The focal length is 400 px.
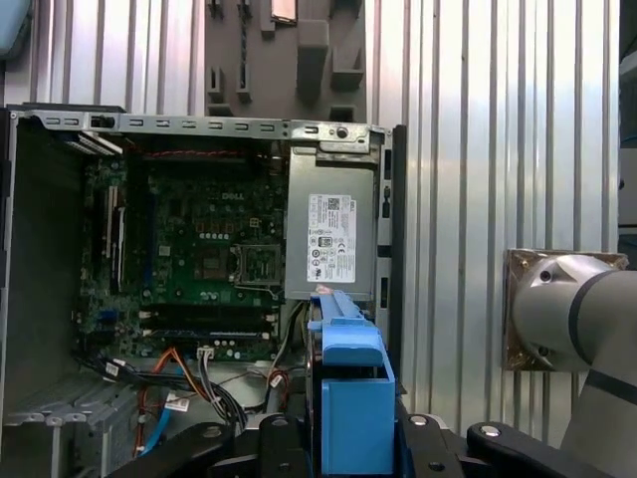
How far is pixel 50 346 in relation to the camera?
16.25 inches

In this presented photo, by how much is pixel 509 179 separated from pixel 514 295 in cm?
15.4

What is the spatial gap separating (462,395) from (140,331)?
1.371ft

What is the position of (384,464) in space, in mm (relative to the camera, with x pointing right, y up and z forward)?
(19, -63, 111)

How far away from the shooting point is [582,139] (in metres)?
0.535

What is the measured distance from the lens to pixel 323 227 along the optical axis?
35.2 cm

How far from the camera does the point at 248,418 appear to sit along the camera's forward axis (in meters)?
0.453

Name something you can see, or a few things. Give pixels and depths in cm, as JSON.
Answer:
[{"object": "power supply", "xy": [333, 233], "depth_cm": 35.2}, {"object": "motherboard", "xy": [200, 248], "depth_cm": 48.4}]

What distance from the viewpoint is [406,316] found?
516mm

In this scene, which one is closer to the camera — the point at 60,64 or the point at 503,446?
the point at 503,446

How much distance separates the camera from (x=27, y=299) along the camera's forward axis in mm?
362

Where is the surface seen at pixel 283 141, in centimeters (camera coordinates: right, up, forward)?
(-2.9, 8.9, 34.8)

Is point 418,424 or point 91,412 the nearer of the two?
point 418,424

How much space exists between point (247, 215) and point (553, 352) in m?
0.411

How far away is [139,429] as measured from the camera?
0.417 metres

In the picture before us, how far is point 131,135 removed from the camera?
0.341 meters

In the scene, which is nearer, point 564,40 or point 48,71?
point 48,71

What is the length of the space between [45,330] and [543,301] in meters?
0.552
